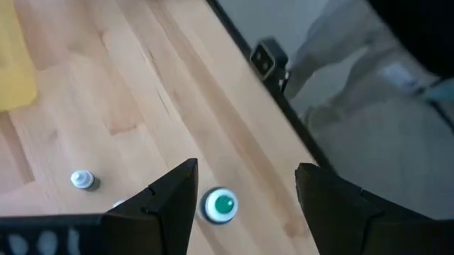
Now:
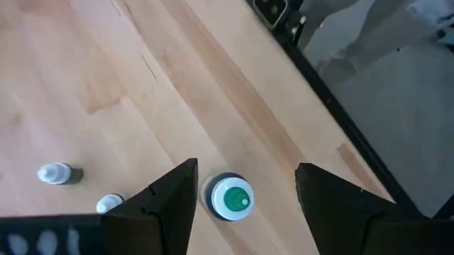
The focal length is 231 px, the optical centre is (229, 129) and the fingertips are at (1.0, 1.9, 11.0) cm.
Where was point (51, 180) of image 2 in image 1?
[79, 184]
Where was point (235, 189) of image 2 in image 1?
[224, 197]
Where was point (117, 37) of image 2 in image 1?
[140, 76]
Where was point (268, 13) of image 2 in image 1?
[260, 67]
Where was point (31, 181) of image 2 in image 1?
[59, 185]
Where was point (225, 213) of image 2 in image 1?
[215, 215]
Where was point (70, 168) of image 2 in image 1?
[93, 177]
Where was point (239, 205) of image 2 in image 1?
[226, 209]
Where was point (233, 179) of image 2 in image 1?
[223, 190]
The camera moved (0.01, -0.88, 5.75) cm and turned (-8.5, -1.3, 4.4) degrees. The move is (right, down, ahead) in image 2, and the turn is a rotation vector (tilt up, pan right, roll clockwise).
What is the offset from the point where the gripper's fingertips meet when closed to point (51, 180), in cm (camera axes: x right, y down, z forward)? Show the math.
Same point in image 1: (79, 184)
Lens distortion: small
Without the rotation = (79, 184) rotated by (8.5, 1.3, -4.4) degrees = (93, 159)
Disparity in x = 93 − 51 = 42 px
Pixels from centre = 93 − 229 = -136 px
Depth = (focal length × move right − pixels from centre × move ahead) ÷ disparity = (231 × 0.01 − (-136) × 5.75) ÷ 42 = (2.31 − (-782)) ÷ 42 = 784.31 ÷ 42 = 18.7 cm
Right of the camera ≈ -14.6 cm
Down from the camera ≈ 4.2 cm
From the fingertips = (right, down, depth) − fingertips = (-14.6, 4.2, 18.7) − (1.0, 1.9, 11.0) = (-15.6, 2.3, 7.7) cm
Between the fingers? no
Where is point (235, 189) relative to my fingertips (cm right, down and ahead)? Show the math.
Same point in image 1: (224, 197)
Lens distortion: small
Without the rotation = (224, 197) rotated by (8.5, 1.3, -4.4) degrees = (233, 161)
Disparity in y = 161 − 189 = -28 px
Pixels from centre = 161 − 129 = 32 px
Depth = (focal length × move down − pixels from centre × move ahead) ÷ disparity = (231 × (-0.88) − 32 × 5.75) ÷ (-28) = (-203.28 − 184) ÷ (-28) = -387.28 ÷ (-28) = 13.8 cm
Right of the camera = (x − centre x) × depth ÷ focal length = (235 − 229) × 13.8 ÷ 231 = 0.4 cm
Down from the camera = (y − centre y) × depth ÷ focal length = (189 − 129) × 13.8 ÷ 231 = 3.6 cm
From the fingertips = (right, down, depth) − fingertips = (0.4, 3.6, 13.8) − (1.0, 1.9, 11.0) = (-0.6, 1.7, 2.8) cm
Between the fingers? no
